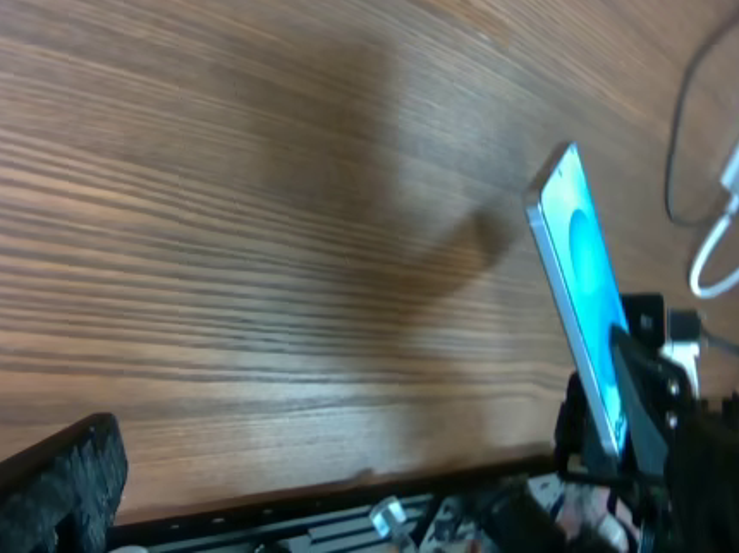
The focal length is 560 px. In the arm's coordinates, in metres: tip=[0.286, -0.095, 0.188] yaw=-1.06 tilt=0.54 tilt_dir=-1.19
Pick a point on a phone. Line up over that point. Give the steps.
Phone: at (561, 210)
Where the gripper would land: (163, 122)
Gap right in the picture: about 0.139 m
Gap up in the picture: about -0.031 m
Picture right, in the arm's axes = (cos(yaw), sin(yaw)) = (cos(-1.06), sin(-1.06)) = (0.489, -0.872)
Picture up, in the arm's axes = (-sin(yaw), cos(yaw)) = (0.872, 0.489)
Move = gap right * picture right + gap up * picture up = 0.139 * (0.489, -0.872) + (-0.031) * (0.872, 0.489) = (0.041, -0.136) m
Goal = tip + move = (0.286, -0.095) + (0.041, -0.136) = (0.327, -0.231) m
Length of the move = sqrt(0.041^2 + (-0.136)^2) = 0.142 m
Lined up to begin with (within 0.02 m)? 0.142 >= 0.02, so no
